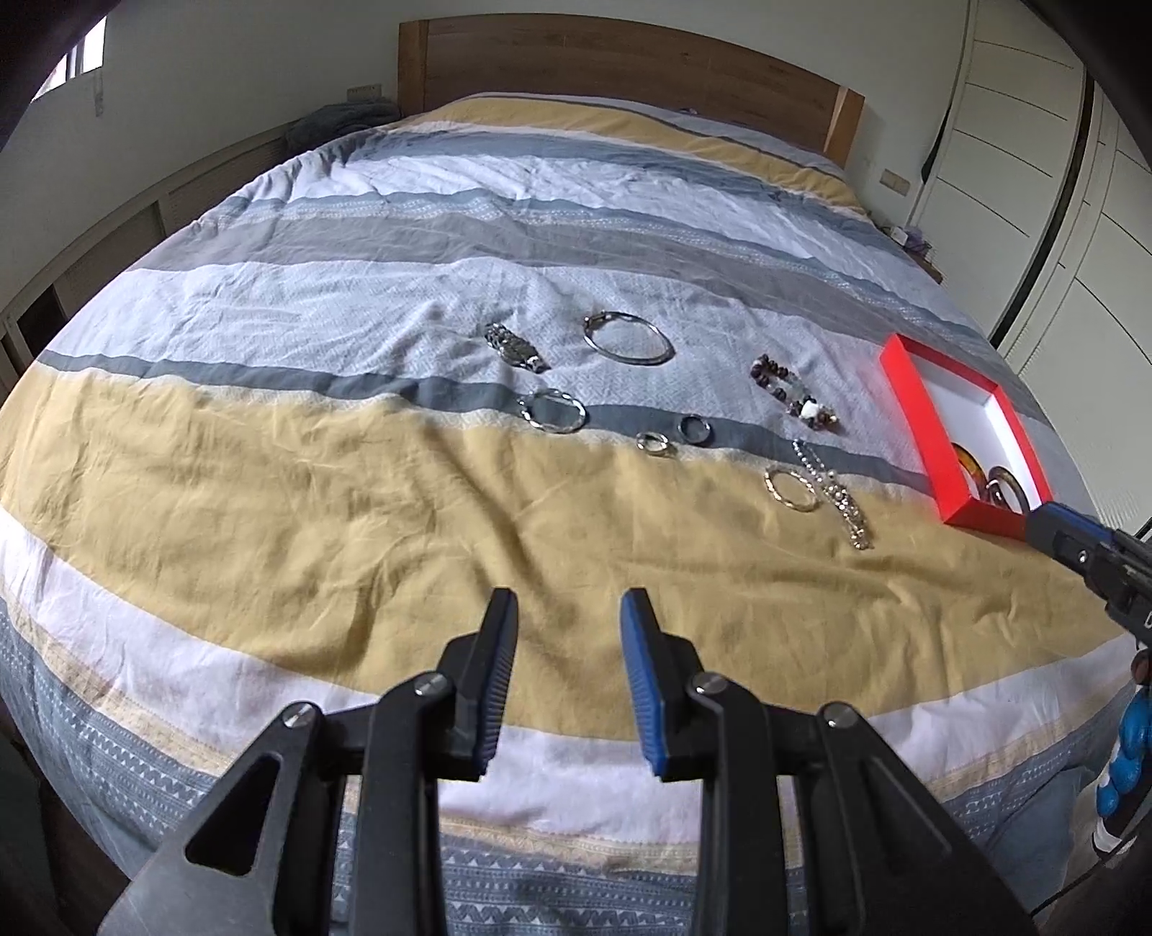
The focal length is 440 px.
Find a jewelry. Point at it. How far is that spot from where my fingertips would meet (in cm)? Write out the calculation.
Where the fingertips would meet: pixel (569, 600), depth ≈ 13.1 cm
Jewelry: pixel (597, 320), depth ≈ 33.7 cm
Forward = object depth - fingertip depth = 33.7 - 13.1 = 20.6 cm
Right of the fingertips ≈ 2.2 cm
Down from the fingertips ≈ -16.7 cm
Straight-line distance = sqrt(forward^2 + right^2 + down^2) = sqrt(20.6^2 + 2.2^2 + (-16.7)^2) = 26.6 cm
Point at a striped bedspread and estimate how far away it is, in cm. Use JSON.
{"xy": [273, 472], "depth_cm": 21.6}
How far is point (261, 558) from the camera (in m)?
0.187
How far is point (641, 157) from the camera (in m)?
0.840
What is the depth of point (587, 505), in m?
0.230
